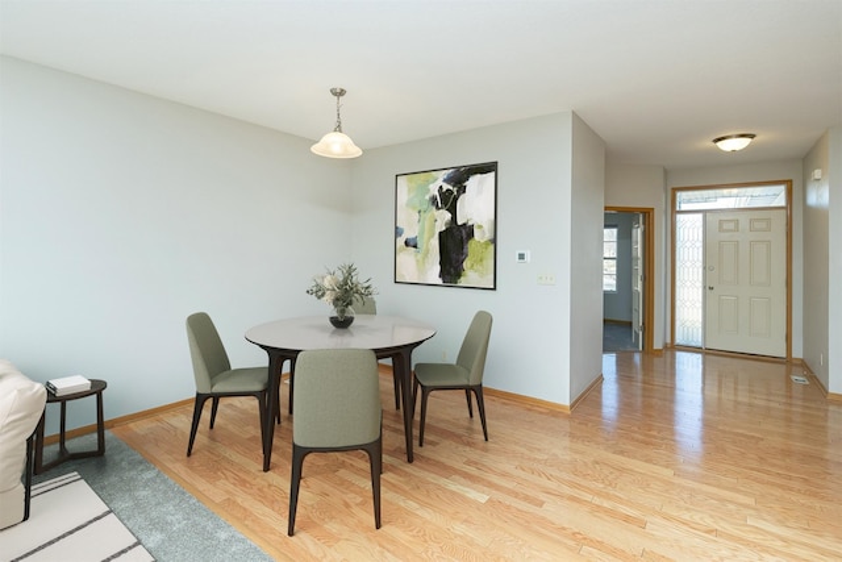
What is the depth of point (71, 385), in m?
2.67
